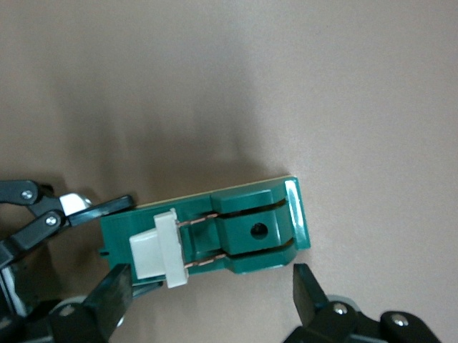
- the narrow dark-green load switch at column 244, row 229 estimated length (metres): 0.12
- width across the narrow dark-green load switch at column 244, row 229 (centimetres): 4
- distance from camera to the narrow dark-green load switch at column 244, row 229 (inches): 6
